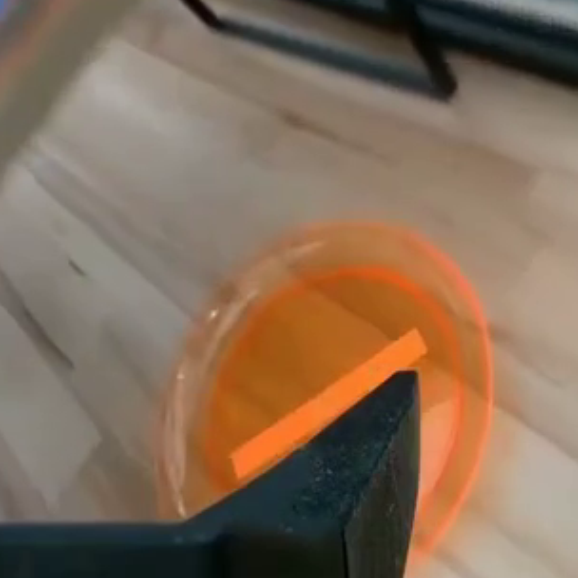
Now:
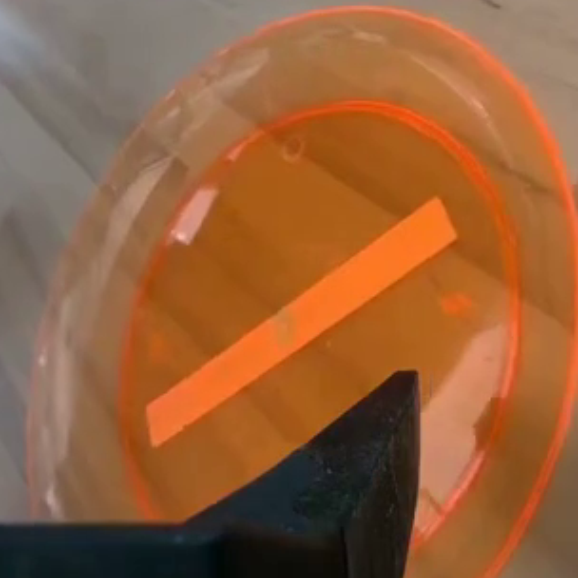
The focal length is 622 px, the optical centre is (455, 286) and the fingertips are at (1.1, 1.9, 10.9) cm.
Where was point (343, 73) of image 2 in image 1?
[358, 255]
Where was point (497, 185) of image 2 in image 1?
[450, 323]
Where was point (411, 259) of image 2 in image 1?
[401, 363]
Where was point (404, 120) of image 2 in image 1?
[394, 283]
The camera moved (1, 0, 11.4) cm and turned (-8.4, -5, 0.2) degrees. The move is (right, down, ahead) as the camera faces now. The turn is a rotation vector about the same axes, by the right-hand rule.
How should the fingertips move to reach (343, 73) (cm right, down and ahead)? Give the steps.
Same point in image 1: (358, 255)
Lens distortion: small
Corrected for the turn = (358, 255) rotated by (8.4, 5, -0.2) degrees = (412, 163)
Parallax in y = 163 - 73 = 90 px
Pixels from centre = 163 - 286 = -123 px
Depth = (focal length * move down - pixels from centre * move ahead) / parallax = (622 * 0 - (-123) * 11.4) / 90 = (0 - (-1402.2)) / 90 = 1402.2 / 90 = 15.6 cm
Right of the camera = (x - centre x) * depth / focal length = (343 - 455) * 15.6 / 622 = -2.8 cm
Down from the camera = (y - centre y) * depth / focal length = (73 - 286) * 15.6 / 622 = -5.3 cm
Offset = (right, down, depth) - fingertips = (-2.8, -5.3, 15.6) - (1.1, 1.9, 10.9) = (-3.9, -7.2, 4.7) cm
Between the fingers? no
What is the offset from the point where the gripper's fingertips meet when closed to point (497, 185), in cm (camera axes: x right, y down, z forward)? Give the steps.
Same point in image 1: (450, 323)
Lens distortion: small
Corrected for the turn = (450, 323) rotated by (8.4, 5, -0.2) degrees = (504, 231)
Parallax in y = 231 - 185 = 46 px
Pixels from centre = 231 - 286 = -55 px
Depth = (focal length * move down - pixels from centre * move ahead) / parallax = (622 * 0 - (-55) * 11.4) / 46 = (0 - (-627)) / 46 = 627 / 46 = 13.6 cm
Right of the camera = (x - centre x) * depth / focal length = (497 - 455) * 13.6 / 622 = 0.9 cm
Down from the camera = (y - centre y) * depth / focal length = (185 - 286) * 13.6 / 622 = -2.2 cm
Offset = (right, down, depth) - fingertips = (0.9, -2.2, 13.6) - (1.1, 1.9, 10.9) = (-0.2, -4.1, 2.7) cm
Between the fingers? no
